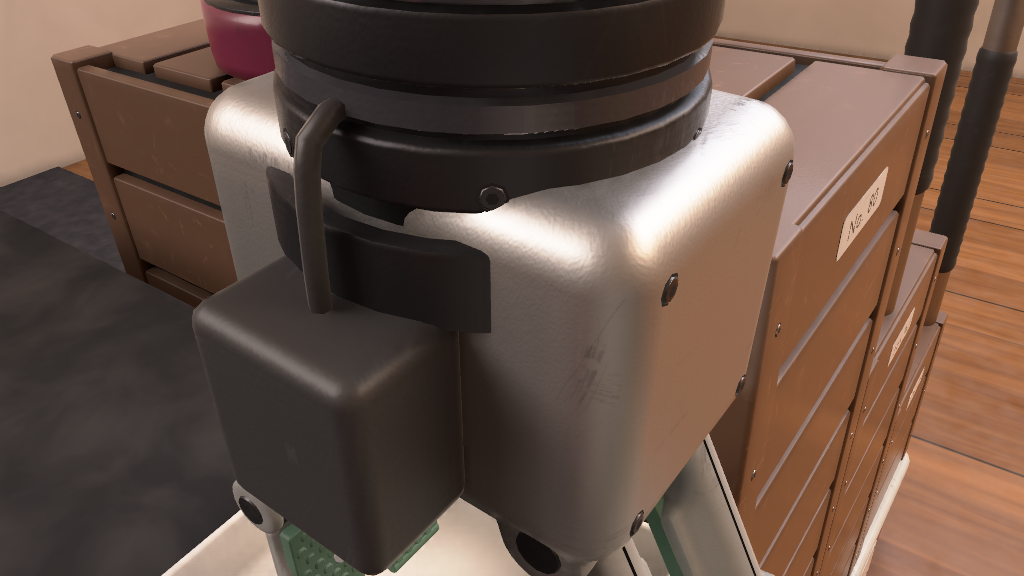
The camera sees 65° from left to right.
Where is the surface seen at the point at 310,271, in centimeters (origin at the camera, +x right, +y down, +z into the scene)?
(-2.6, -0.2, 10.2)

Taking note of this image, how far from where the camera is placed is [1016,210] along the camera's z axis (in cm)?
208.1

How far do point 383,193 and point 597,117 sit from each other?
0.03 meters

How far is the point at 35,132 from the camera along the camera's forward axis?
97.50 inches

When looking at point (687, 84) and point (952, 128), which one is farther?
point (952, 128)

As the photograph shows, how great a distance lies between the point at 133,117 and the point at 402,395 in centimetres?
48.3

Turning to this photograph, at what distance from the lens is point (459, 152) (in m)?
0.09

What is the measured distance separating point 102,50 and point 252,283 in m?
0.52

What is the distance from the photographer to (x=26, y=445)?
0.33m

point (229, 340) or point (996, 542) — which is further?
point (996, 542)

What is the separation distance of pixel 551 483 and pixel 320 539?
0.03 meters

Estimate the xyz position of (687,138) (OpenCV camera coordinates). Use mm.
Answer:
(23, -20, 106)

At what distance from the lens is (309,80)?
9.8cm

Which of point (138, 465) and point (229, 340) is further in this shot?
point (138, 465)

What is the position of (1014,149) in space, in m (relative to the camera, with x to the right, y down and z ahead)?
(1.501, -0.414, 2.400)

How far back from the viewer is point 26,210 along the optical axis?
229.7cm

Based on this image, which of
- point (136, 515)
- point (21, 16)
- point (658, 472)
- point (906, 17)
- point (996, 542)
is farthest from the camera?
point (906, 17)

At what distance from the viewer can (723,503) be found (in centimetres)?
15.3

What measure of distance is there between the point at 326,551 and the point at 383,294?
0.407 feet

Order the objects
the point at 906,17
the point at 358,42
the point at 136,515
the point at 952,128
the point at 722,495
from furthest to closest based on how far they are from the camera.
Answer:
1. the point at 906,17
2. the point at 952,128
3. the point at 136,515
4. the point at 722,495
5. the point at 358,42

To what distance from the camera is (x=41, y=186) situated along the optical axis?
95.84 inches

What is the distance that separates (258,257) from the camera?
131mm

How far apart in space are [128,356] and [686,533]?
1.026ft
